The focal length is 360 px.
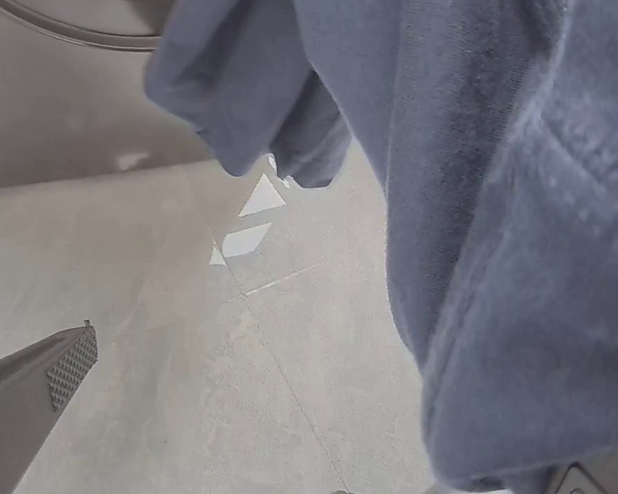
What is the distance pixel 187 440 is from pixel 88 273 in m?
0.225

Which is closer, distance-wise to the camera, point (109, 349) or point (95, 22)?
point (95, 22)

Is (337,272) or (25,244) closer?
(25,244)

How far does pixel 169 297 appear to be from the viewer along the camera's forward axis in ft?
1.423

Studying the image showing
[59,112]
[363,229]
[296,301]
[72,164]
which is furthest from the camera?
[363,229]

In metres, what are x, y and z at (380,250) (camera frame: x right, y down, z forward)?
(0.125, 0.008, 0.641)

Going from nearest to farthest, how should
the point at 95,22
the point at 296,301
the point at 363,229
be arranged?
the point at 95,22
the point at 296,301
the point at 363,229

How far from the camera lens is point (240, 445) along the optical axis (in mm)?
400

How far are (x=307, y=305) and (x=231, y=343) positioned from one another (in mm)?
125

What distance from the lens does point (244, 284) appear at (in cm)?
49.1

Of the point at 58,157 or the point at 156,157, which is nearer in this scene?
the point at 58,157

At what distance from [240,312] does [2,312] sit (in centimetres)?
28.9

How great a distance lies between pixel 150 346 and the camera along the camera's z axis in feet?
1.303

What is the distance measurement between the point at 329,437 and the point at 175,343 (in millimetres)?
224

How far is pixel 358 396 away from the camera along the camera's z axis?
19.50 inches

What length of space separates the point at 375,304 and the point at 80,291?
42.1cm

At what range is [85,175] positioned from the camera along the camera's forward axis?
0.434 metres

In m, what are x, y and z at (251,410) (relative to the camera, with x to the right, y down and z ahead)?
(-0.063, 0.198, 0.423)

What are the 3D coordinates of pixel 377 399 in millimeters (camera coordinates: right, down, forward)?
(98, 215, 507)

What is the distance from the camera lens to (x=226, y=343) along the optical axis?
44.5 centimetres

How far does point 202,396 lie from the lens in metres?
0.404

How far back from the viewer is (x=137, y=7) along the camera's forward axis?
258mm

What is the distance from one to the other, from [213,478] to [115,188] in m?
0.388
